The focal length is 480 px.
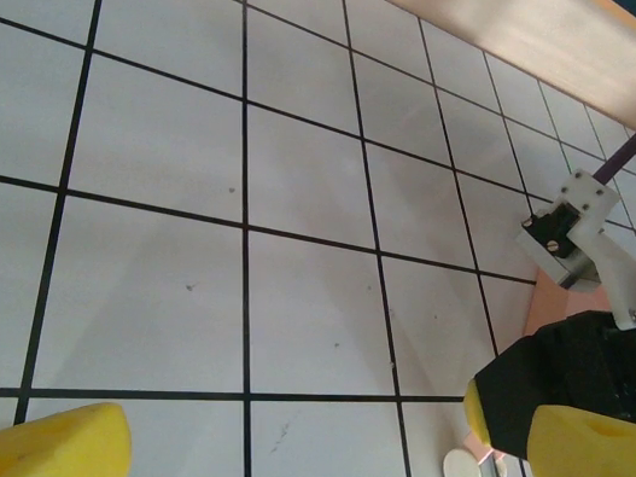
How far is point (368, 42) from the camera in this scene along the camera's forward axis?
1.467 feet

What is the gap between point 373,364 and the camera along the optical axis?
0.29 meters

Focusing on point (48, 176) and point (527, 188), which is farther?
point (527, 188)

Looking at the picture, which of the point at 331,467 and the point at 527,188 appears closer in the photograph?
the point at 331,467

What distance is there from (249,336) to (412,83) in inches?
12.05

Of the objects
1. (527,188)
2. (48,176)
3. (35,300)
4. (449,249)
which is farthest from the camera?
(527,188)

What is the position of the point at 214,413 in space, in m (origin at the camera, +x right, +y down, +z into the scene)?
(-0.051, 0.086, 0.232)

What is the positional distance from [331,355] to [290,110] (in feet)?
0.59

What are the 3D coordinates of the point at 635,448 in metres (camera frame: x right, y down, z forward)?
(0.048, 0.032, 0.070)

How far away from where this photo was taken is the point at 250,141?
0.32 m

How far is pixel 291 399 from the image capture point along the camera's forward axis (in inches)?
10.07

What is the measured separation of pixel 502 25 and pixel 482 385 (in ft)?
1.49

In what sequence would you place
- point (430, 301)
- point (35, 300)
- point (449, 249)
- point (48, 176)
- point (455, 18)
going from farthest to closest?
point (455, 18)
point (449, 249)
point (430, 301)
point (48, 176)
point (35, 300)

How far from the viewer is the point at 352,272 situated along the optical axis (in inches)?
12.45

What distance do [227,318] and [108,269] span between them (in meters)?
0.07

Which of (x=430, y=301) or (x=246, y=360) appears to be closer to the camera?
(x=246, y=360)

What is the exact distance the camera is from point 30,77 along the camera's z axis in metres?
0.26

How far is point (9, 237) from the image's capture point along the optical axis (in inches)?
8.70

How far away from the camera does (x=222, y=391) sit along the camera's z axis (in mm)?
239

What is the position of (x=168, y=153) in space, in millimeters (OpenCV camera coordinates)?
(-88, -50, 285)

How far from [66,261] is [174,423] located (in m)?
0.09

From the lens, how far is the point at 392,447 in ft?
0.90

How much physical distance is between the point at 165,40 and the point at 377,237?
0.20 metres
